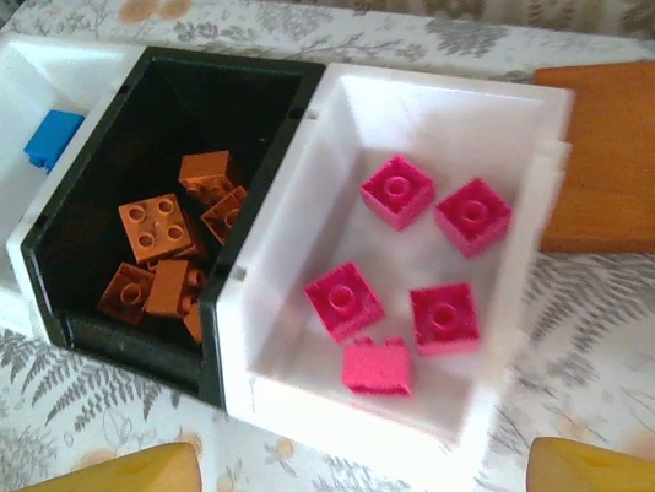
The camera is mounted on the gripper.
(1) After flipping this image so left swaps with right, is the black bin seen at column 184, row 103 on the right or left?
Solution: right
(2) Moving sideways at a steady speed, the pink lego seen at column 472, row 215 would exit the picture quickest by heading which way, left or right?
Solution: right
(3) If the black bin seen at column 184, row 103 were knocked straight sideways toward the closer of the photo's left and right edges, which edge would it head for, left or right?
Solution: left
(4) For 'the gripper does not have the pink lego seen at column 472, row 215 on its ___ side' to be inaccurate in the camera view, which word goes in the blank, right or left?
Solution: right
